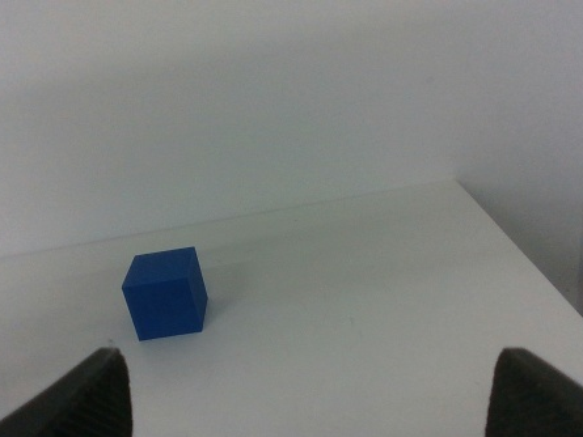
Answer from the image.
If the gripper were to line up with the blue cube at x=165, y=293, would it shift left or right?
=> left
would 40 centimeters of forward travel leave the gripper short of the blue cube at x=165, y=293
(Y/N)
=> N
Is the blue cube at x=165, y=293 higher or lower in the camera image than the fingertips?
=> higher
